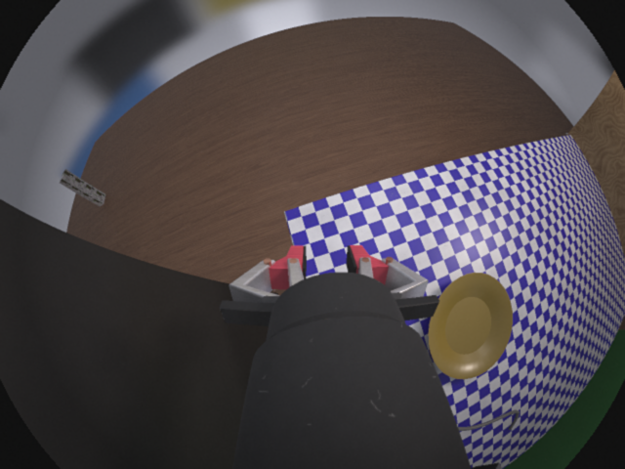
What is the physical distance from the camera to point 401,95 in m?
1.60

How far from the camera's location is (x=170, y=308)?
0.37 meters

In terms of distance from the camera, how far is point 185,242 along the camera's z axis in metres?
1.43

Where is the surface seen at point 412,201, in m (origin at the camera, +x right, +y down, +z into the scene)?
(0.149, -0.049, 0.293)

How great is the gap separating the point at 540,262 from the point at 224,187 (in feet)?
5.72

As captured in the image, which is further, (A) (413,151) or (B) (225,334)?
(A) (413,151)

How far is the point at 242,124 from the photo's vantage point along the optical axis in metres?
1.74

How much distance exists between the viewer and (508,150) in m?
0.29

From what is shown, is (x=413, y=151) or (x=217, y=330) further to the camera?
(x=413, y=151)

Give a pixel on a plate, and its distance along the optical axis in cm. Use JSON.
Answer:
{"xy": [471, 325], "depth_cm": 22.0}

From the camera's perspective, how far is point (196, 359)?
0.38 m

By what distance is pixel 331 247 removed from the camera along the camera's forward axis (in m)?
0.29

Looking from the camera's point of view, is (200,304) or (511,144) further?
(511,144)

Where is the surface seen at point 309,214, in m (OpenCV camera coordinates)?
(-0.005, -0.029, 0.311)

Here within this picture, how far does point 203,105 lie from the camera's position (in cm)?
201.8

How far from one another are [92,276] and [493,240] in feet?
2.07

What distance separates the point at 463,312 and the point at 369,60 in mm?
2749

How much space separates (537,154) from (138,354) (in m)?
0.92
